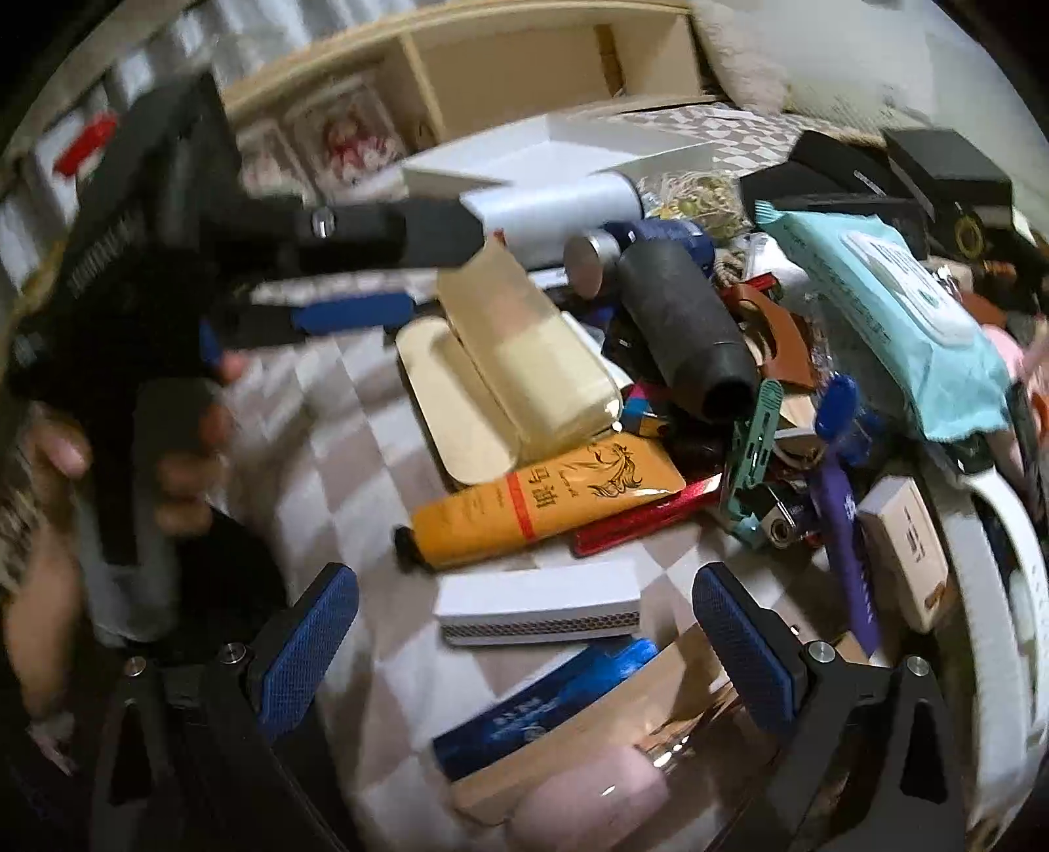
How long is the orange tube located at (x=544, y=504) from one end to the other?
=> Best guess, 10.2 centimetres.
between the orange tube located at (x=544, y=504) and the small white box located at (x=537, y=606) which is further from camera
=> The farther one is the orange tube.
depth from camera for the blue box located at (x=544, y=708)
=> Estimated at 10.8 centimetres.
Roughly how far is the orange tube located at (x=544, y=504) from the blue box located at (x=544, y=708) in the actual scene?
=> It comes to 7.0 centimetres.
